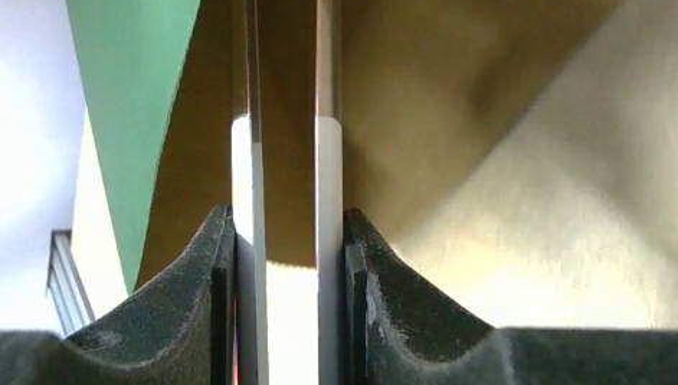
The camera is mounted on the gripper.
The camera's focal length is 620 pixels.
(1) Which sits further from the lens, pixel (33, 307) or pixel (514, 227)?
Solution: pixel (33, 307)
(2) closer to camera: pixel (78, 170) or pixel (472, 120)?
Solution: pixel (472, 120)
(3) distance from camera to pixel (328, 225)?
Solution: 0.116 m
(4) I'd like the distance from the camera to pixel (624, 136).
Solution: 0.150 m
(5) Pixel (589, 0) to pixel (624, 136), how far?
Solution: 0.035 m
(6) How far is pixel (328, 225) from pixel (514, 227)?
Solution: 0.080 m
